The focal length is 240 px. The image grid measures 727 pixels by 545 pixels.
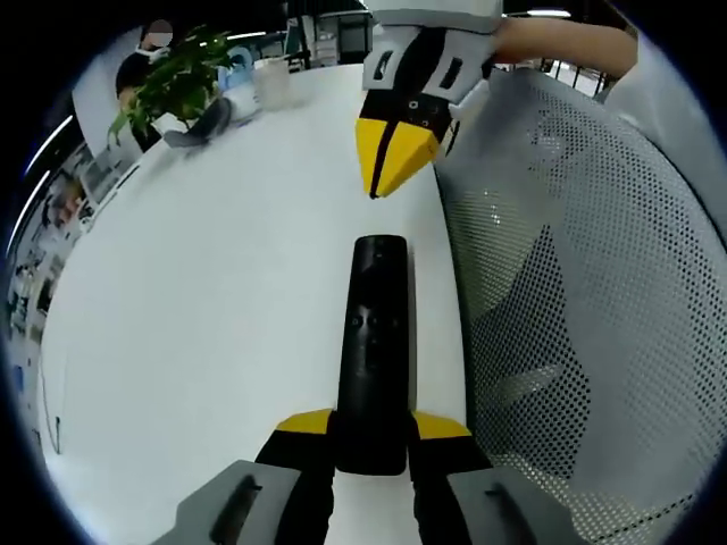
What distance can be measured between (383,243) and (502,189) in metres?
0.109

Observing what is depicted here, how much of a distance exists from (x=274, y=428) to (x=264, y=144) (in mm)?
382

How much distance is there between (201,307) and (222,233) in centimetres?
8.3

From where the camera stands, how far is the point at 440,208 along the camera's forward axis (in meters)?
0.204

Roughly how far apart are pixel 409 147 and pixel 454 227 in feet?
0.345

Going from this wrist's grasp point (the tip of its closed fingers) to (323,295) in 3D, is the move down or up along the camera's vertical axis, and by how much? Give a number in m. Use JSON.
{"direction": "up", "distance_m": 0.047}

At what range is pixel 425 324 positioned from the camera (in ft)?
0.499

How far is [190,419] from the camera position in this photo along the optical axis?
0.383 ft

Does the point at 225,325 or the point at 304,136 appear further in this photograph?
the point at 304,136

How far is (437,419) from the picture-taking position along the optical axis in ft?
0.302

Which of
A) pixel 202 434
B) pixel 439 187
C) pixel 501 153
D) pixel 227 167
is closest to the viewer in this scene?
pixel 202 434

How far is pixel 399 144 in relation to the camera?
0.376ft

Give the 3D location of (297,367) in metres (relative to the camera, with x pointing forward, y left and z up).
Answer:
(0.140, 0.050, -0.048)

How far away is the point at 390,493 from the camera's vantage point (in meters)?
0.101

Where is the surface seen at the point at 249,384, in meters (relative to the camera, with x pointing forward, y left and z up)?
(0.133, 0.083, -0.061)

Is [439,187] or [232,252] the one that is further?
[439,187]

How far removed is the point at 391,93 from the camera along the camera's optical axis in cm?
10.7

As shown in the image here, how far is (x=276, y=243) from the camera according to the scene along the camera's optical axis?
0.625 ft

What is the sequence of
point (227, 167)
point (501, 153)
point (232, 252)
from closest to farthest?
point (501, 153) → point (232, 252) → point (227, 167)

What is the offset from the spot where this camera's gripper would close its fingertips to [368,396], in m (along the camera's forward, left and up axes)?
(-0.017, 0.001, 0.000)

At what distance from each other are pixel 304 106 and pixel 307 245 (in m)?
0.441

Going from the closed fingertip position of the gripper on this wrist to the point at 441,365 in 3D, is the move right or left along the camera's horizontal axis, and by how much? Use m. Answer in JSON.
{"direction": "right", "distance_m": 0.042}

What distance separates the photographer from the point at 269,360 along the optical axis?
142 millimetres

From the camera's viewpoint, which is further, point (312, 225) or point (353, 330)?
point (312, 225)

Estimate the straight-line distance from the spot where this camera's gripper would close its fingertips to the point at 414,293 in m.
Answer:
0.069

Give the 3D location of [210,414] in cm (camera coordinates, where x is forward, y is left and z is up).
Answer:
(12.1, 11.5, -8.5)

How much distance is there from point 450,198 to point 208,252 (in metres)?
0.241
